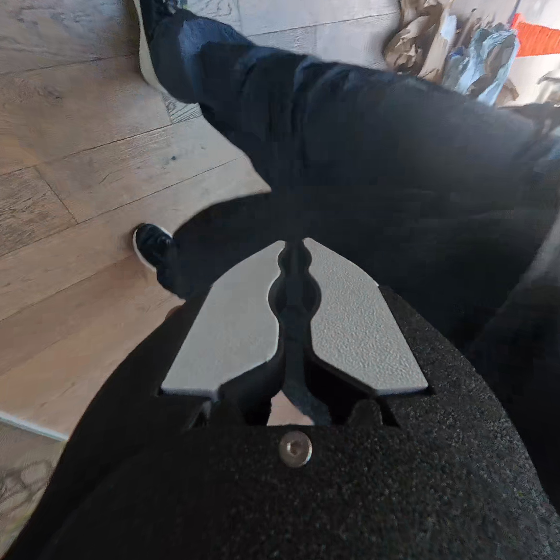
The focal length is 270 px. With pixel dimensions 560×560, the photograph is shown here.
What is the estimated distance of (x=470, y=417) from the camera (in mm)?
57

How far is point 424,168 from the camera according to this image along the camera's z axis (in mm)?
239

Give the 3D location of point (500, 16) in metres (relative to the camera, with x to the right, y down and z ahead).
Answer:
(1.586, -1.894, 1.739)

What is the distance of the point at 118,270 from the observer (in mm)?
915

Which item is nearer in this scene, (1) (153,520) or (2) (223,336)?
(1) (153,520)

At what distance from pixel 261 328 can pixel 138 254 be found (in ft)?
3.014

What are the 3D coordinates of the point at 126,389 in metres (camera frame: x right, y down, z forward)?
(-0.036, 0.025, 0.068)

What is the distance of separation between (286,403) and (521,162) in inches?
17.51

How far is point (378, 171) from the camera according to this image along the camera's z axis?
0.264m

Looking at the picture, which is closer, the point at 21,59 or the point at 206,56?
the point at 206,56

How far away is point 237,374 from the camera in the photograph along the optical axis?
69 mm

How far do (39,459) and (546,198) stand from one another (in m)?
1.657

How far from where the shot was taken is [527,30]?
1.882m

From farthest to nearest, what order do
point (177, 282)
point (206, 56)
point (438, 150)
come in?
1. point (206, 56)
2. point (177, 282)
3. point (438, 150)

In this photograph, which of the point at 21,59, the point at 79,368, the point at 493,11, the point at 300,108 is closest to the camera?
the point at 300,108

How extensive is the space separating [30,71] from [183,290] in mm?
606

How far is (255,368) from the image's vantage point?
0.070 m

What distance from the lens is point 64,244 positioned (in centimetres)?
77.2

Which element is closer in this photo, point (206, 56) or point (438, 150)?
point (438, 150)

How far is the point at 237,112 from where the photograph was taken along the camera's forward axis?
406 mm

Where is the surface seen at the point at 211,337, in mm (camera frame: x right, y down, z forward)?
(-19, 16, 79)

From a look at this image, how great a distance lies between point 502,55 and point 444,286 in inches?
75.29

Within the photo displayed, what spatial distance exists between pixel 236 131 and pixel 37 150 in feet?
1.678
